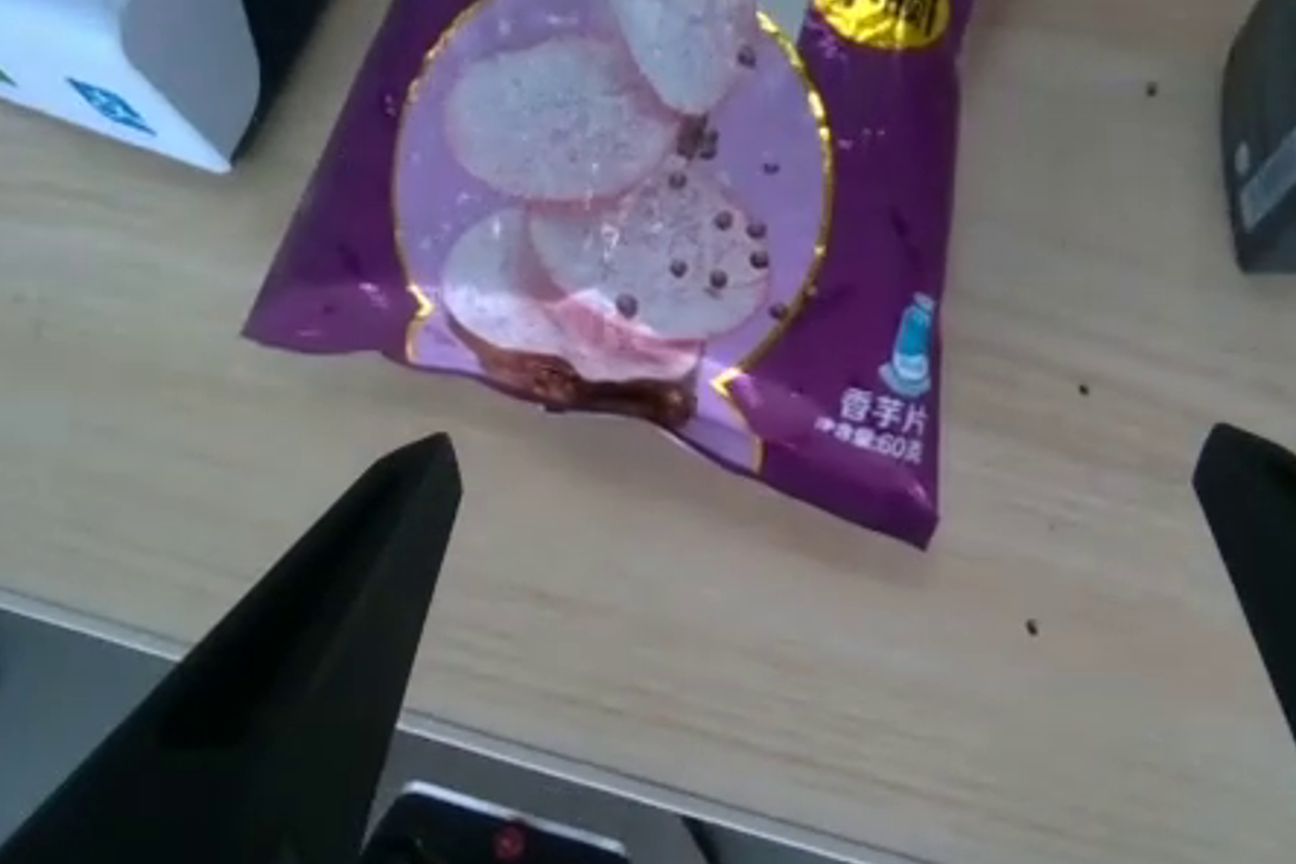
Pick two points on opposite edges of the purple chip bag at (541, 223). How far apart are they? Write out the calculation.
Real span ≈ 14.2 cm
Endpoints: (304, 202), (944, 260)
Span in pixels = √((944 − 304)² + (260 − 202)²) = 643 px
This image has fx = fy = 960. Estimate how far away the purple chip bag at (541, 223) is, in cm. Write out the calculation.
Distance from the camera = focal length × real span ÷ span in pixels = 960 × 14.2 ÷ 643 = 21.2 cm
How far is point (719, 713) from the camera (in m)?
0.238
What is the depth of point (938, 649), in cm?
23.7
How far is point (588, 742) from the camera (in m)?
0.239
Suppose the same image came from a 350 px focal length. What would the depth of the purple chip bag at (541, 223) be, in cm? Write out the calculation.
Distance from the camera = focal length × real span ÷ span in pixels = 350 × 14.2 ÷ 643 = 7.7 cm
